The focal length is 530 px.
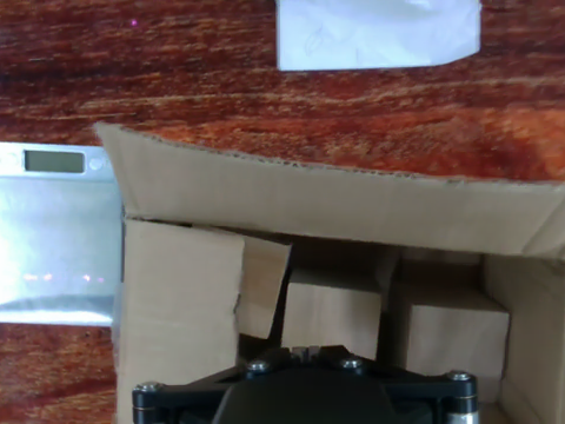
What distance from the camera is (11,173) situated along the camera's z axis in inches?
14.98

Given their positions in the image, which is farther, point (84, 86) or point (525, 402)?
point (84, 86)

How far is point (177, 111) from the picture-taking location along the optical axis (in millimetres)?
384

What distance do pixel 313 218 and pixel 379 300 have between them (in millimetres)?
118

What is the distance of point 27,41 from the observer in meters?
0.386

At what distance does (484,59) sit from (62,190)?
1.010 feet

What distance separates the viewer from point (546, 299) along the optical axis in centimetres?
26.7

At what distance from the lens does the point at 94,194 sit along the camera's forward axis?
0.378 meters

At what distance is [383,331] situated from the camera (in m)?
0.371

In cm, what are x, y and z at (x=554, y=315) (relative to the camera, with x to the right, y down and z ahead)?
(13.5, 5.1, 25.8)

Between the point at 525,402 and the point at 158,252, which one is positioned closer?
the point at 158,252

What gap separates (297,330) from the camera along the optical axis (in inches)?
12.85

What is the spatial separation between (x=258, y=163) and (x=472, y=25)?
226 millimetres

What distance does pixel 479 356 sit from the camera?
0.316 metres

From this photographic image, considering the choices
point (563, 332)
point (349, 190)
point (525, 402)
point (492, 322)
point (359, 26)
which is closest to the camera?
point (349, 190)

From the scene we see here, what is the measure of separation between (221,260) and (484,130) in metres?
0.228

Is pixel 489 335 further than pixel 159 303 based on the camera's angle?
Yes

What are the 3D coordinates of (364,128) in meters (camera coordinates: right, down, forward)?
(0.058, -0.059, 0.377)

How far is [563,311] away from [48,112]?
351mm

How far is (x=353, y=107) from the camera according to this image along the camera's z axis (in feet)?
1.235

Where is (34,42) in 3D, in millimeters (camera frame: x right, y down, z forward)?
(-174, -119, 386)

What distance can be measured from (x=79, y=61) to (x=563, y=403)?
0.366 metres

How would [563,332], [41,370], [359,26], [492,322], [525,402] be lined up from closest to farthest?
[563,332] < [525,402] < [492,322] < [359,26] < [41,370]
